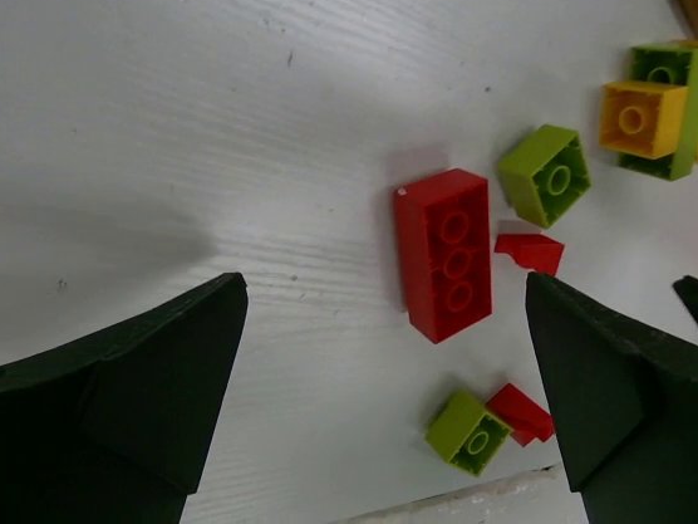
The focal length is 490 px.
**how far do the fingers have to go forward to get to the long red lego at <441, 210>
(A) 2 centimetres
(B) 4 centimetres**
B

**Which direction and how far sideways to align the fingertips with the long red lego at <441, 210>?
(A) 2 centimetres to the right
(B) 2 centimetres to the left**
A

**Along the approach vector, what's the offset from the TCP to the yellow lego at <642, 112>?
(A) 10 centimetres
(B) 16 centimetres**
A

**Looking at the gripper, is the yellow lego at <642, 112> off to its left or its right?
(A) left
(B) right**
B

